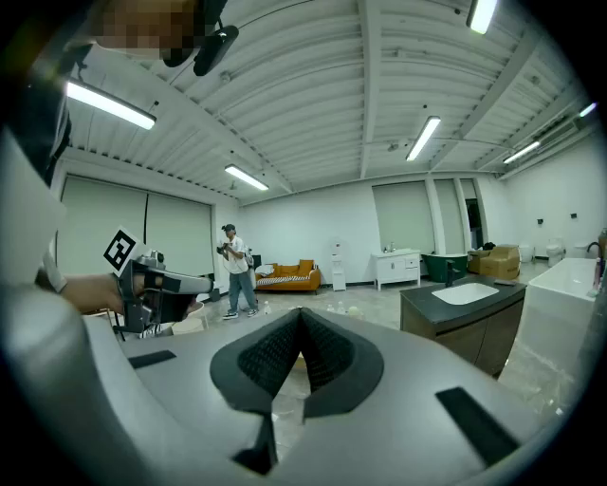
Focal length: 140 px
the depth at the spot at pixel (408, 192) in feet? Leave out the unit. 10.8
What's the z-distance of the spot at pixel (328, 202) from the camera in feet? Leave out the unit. 12.6
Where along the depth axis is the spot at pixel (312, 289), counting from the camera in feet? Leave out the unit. 10.7
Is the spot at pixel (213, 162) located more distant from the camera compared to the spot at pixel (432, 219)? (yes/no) No
